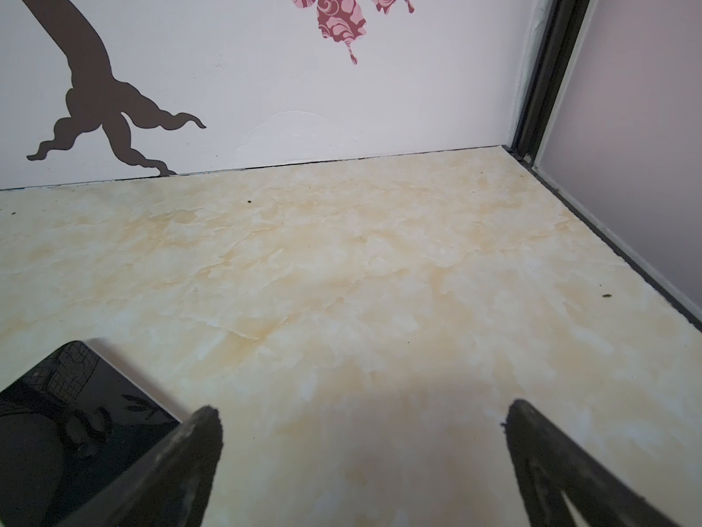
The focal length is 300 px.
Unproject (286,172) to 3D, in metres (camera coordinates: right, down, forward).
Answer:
(-0.087, -0.118, 0.405)

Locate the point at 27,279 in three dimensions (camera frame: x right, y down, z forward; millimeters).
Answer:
(-301, 14, 287)

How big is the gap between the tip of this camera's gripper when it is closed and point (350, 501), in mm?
87

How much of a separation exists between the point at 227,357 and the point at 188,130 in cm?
35.6

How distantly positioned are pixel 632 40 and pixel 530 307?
29.7 centimetres

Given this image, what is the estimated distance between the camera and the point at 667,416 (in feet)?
0.55

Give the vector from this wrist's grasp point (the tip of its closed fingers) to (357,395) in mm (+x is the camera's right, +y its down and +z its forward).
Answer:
(2, 31, 93)

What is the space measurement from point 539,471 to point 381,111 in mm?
438

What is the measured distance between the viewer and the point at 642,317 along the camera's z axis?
0.21 metres

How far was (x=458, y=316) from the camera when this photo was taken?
8.82 inches

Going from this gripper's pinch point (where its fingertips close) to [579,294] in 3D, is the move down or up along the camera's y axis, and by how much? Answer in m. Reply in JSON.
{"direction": "up", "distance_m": 0.024}

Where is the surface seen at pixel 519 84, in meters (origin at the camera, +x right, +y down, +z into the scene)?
(0.251, -0.248, 0.418)

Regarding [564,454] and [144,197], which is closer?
[564,454]

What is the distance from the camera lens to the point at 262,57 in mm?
386

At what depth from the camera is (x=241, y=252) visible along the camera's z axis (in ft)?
0.96

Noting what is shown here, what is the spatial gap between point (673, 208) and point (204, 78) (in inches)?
21.74

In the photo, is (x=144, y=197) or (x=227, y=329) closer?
(x=227, y=329)

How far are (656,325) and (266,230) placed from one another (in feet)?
1.10

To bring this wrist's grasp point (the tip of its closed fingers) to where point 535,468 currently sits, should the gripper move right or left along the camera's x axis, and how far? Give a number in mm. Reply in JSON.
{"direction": "right", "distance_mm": 49}

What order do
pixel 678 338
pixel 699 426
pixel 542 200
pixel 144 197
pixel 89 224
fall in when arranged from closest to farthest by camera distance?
pixel 699 426 → pixel 678 338 → pixel 542 200 → pixel 89 224 → pixel 144 197

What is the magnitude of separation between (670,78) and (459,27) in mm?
237

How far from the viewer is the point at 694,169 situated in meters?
0.25

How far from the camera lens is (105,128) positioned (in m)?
0.42

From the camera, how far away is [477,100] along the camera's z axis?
427 mm

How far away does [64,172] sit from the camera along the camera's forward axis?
449mm

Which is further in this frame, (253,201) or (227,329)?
(253,201)

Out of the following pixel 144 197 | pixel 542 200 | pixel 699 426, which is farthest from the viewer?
pixel 144 197
